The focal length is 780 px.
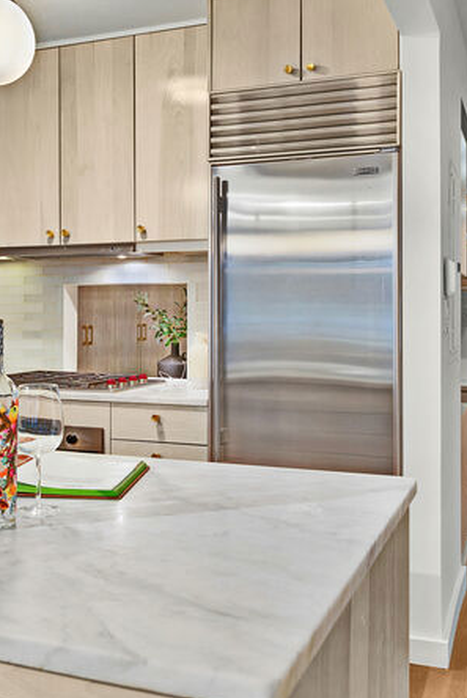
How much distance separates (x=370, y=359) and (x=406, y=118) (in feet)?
2.88

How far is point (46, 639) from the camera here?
0.84 metres

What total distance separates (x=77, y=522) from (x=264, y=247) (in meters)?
1.89

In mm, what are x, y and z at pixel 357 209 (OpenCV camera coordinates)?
(457, -514, 2859)

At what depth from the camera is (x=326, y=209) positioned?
9.51 ft

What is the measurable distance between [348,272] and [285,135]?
0.60m

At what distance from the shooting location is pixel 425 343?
2774mm

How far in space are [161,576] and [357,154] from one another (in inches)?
86.2

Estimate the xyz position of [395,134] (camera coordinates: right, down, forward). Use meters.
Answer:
(0.59, -0.79, 2.82)

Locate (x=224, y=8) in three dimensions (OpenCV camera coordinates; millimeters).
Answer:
(-38, -1374, 3076)

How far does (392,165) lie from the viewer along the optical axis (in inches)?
110

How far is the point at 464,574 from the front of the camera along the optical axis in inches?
138

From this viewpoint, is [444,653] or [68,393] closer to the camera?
[444,653]

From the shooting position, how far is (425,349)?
2771mm

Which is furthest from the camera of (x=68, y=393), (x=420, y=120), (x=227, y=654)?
(x=68, y=393)

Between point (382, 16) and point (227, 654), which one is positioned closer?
point (227, 654)

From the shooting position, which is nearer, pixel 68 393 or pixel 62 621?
pixel 62 621

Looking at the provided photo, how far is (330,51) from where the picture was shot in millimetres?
2908

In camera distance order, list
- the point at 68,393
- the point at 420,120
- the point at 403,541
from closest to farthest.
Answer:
1. the point at 403,541
2. the point at 420,120
3. the point at 68,393

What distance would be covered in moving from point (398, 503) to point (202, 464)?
0.49 meters

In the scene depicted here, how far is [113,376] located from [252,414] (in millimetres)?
1092

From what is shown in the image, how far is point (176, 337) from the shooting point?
3895mm

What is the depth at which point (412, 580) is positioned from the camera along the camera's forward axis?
2813 mm
